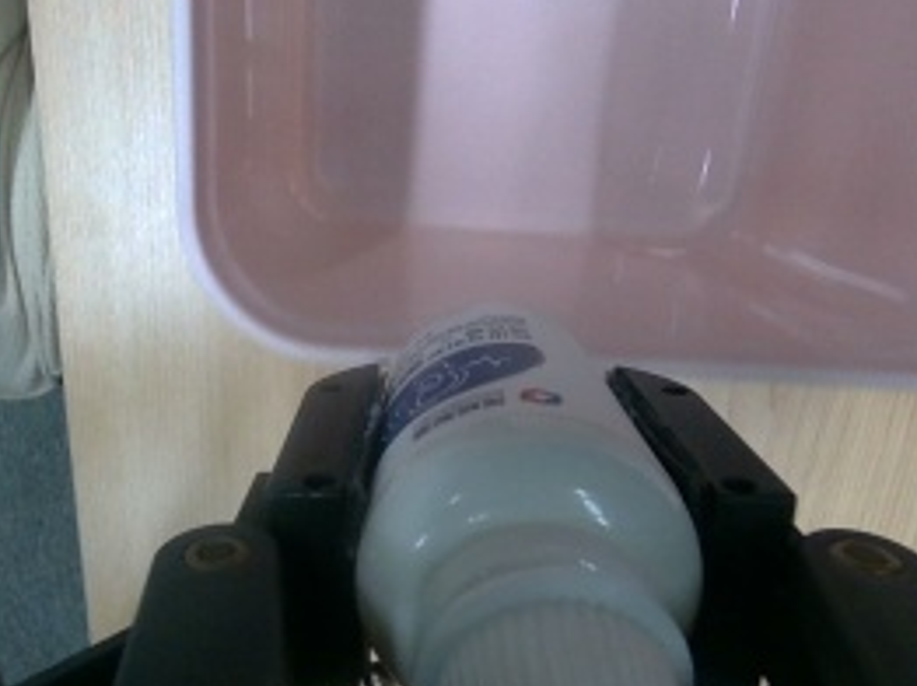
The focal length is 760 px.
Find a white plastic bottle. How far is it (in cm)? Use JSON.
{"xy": [530, 572], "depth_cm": 6.2}
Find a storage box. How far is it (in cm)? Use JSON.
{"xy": [782, 176], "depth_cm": 23.6}
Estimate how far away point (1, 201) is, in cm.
27.3
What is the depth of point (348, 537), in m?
0.075
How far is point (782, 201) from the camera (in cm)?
23.5
